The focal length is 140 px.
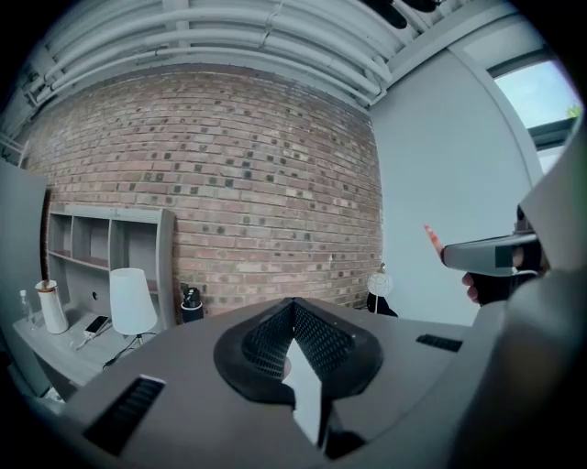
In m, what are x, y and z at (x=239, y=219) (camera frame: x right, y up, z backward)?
(-0.253, 0.065, -0.639)

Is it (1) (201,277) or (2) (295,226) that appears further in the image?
(2) (295,226)

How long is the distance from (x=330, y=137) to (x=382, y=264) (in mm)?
895

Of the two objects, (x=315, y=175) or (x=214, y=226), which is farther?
(x=315, y=175)

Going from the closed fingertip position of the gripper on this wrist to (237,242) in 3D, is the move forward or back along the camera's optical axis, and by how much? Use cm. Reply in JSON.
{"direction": "forward", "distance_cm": 52.1}

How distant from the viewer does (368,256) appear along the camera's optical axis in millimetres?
950

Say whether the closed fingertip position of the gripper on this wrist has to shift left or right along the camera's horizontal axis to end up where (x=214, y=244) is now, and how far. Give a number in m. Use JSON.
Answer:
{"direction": "left", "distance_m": 0.371}

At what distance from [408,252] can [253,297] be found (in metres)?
1.060

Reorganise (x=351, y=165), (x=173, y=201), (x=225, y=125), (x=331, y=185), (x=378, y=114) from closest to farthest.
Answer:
(x=173, y=201) → (x=225, y=125) → (x=331, y=185) → (x=351, y=165) → (x=378, y=114)

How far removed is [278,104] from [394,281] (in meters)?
1.512

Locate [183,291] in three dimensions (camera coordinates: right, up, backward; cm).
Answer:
(-44.8, -24.4, -46.1)

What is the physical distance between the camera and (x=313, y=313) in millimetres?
75

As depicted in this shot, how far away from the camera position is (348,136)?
92.8cm

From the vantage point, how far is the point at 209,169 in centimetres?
58.5

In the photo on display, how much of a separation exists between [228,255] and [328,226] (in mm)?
577

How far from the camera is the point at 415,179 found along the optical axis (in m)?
0.775

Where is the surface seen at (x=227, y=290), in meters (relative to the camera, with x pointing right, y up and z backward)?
(-0.312, -0.282, -0.607)

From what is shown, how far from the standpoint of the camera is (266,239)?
2.243ft

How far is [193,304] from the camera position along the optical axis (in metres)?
0.450

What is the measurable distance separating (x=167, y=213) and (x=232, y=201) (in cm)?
29.1

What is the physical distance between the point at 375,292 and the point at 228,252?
73.2 cm

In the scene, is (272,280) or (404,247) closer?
(272,280)

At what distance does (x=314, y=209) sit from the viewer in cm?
78.7

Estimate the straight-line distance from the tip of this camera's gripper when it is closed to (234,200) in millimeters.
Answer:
631

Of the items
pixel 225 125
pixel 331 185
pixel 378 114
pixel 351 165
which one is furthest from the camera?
pixel 378 114

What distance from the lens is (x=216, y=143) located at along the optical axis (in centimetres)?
59.4

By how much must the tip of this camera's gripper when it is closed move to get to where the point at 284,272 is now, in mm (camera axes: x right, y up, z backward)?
(-49, -157, -604)
